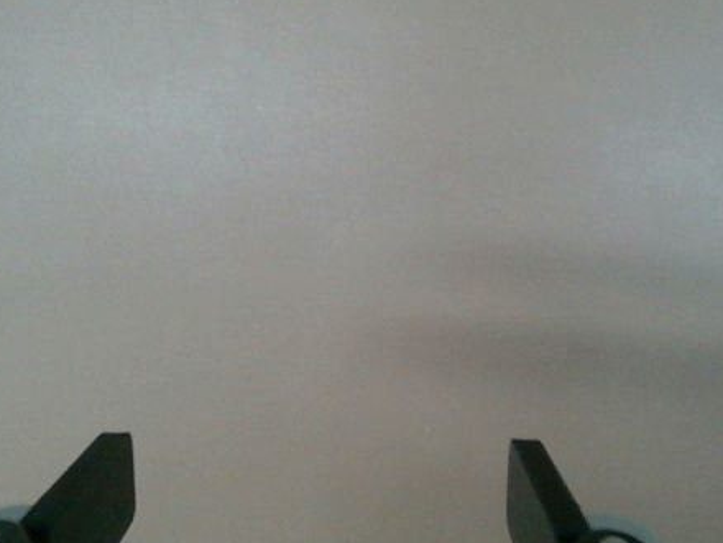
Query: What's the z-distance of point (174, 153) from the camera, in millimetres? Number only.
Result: 601
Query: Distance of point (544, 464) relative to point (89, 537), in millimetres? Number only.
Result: 96
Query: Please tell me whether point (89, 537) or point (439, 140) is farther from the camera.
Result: point (439, 140)
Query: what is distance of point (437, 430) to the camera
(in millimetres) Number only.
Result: 630
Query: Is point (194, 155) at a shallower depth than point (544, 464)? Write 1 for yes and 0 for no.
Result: 0
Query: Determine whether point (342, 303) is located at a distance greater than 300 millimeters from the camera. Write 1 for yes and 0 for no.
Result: 1
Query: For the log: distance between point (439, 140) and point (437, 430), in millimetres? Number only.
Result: 279
